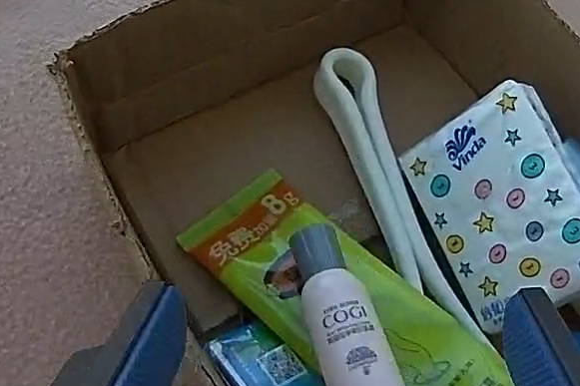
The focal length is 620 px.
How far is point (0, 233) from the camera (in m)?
0.221
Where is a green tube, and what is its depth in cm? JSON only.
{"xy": [441, 366], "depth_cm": 19.1}
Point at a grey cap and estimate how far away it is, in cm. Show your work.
Location: (351, 347)
Edge pixels: (315, 352), (381, 327)
Size in pixels = sqrt((381 - 315)**2 + (352 - 327)**2) = 71 px
Physical size ~ 2.2 cm
Distance = focal length * physical size / size in pixels = 620 * 2.2 / 71 = 19.2 cm
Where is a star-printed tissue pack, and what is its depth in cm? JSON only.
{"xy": [492, 206], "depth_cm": 21.9}
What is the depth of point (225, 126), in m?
0.260
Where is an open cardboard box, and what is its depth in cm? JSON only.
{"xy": [241, 7], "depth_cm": 23.2}
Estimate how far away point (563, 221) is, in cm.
20.4
